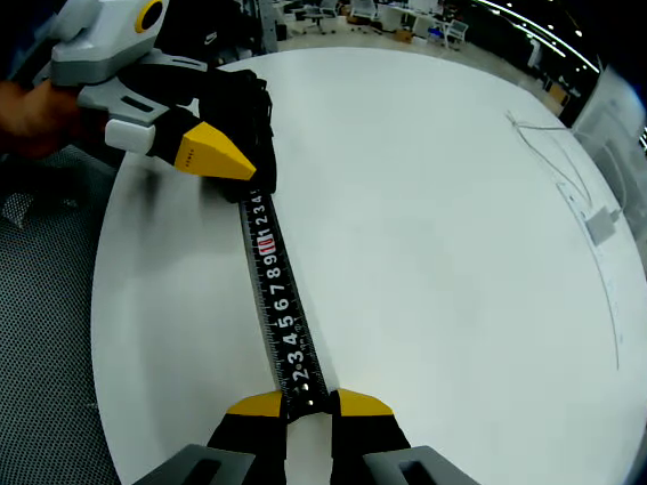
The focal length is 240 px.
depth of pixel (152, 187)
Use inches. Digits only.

7.4

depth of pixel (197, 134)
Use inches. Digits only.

5.0

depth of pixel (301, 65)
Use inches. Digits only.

12.5

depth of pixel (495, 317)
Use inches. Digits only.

5.4

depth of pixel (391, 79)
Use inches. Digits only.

11.9

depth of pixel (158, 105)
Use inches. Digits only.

4.8

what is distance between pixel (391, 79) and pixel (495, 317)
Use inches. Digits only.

13.7

